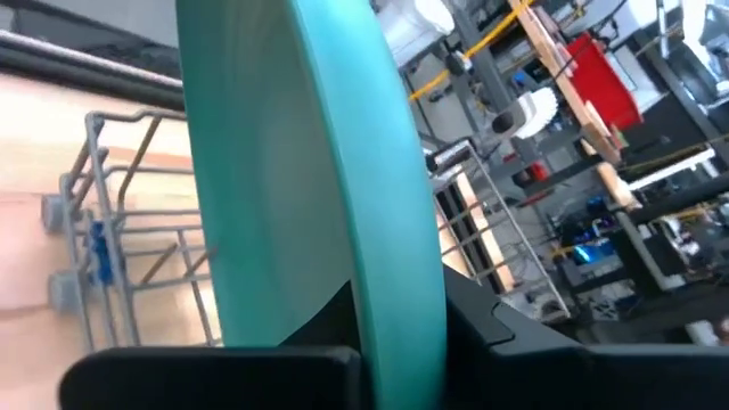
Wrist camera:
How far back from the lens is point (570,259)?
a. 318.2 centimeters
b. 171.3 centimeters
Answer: a.
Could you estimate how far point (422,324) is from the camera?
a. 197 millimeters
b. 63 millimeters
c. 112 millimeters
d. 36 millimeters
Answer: b.
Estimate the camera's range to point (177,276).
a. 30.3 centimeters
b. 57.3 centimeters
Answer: a.
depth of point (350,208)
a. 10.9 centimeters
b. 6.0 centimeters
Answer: b.
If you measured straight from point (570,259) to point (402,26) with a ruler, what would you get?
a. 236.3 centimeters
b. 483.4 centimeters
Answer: a.
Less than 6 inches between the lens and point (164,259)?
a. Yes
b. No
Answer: b.
